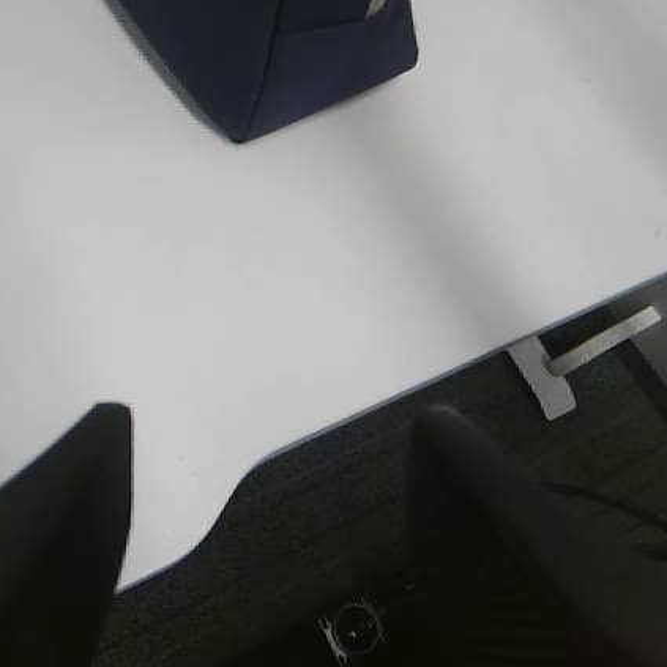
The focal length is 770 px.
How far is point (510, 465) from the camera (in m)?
0.099
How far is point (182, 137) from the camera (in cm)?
45.7
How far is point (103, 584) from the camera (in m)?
0.104
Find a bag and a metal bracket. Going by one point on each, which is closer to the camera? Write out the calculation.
Bag: pixel (249, 5), depth ≈ 38.3 cm
Metal bracket: pixel (563, 368), depth ≈ 126.4 cm
Depths: 38.3 < 126.4
Closer: bag
